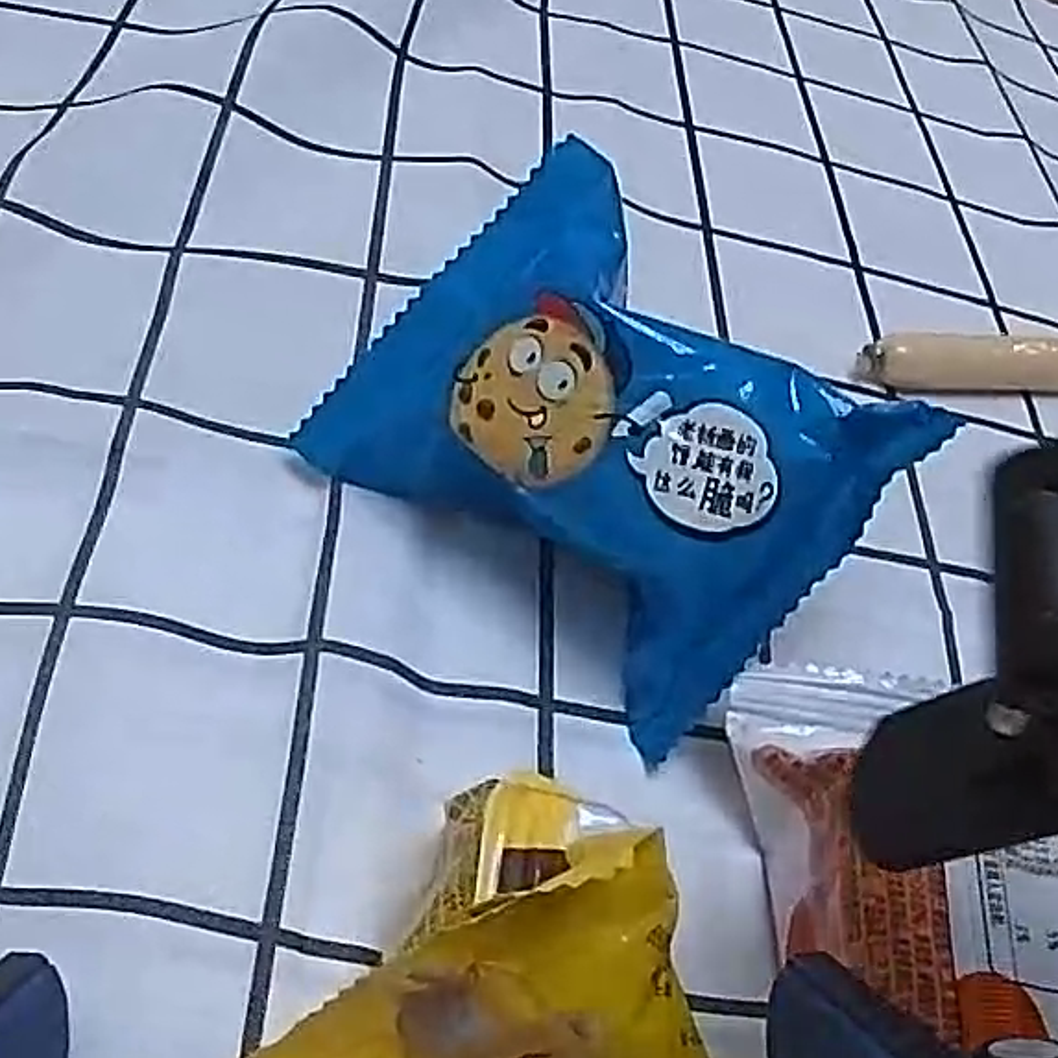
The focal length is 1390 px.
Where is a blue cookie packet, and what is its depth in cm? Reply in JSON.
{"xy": [665, 451], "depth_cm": 19.6}
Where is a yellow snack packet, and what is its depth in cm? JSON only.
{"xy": [530, 1010], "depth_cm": 14.8}
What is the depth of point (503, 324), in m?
0.207
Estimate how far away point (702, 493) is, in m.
0.197
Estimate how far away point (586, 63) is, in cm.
35.0
